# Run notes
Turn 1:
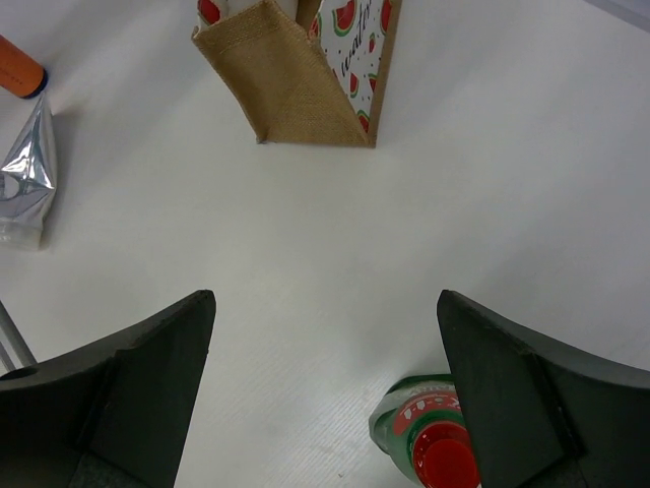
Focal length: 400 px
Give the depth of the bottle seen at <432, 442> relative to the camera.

It's roughly 6.8 inches from the lens.

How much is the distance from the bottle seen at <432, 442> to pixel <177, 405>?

About 4.5 inches.

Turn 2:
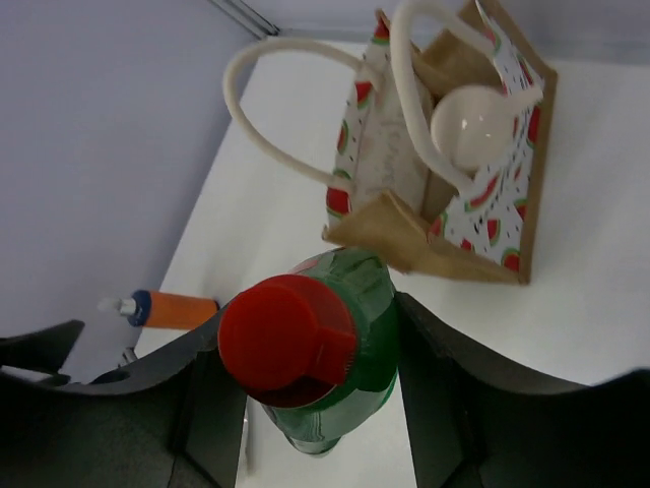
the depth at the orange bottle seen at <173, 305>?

24.3 inches from the camera.

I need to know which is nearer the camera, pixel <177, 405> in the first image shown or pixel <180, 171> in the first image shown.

The nearer one is pixel <177, 405> in the first image shown.

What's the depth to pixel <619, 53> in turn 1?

Close to 15.4 inches.

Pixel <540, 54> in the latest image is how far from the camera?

It's roughly 16.4 inches from the lens.

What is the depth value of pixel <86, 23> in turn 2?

Roughly 23.6 inches from the viewpoint.

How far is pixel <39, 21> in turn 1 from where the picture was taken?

Roughly 23.5 inches from the viewpoint.

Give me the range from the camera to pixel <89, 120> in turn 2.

About 25.7 inches.

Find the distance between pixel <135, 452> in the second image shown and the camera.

Around 2.3 inches.

